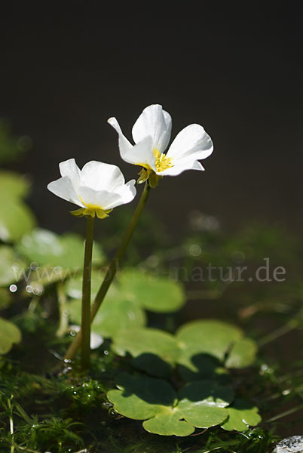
what length is the white flower at (159, 141)
Roughly is fine. Don't use digits.

Two centimetres.

What is the length of the flower stem at (111, 269) at its widest or tallest, whichever is longer? Roughly is fine. Don't use digits.

Four centimetres.

Work out how far the white flower at (159, 141) is from the green foliage at (171, 404). Roughly is fine. Don't use digits.

Six centimetres.

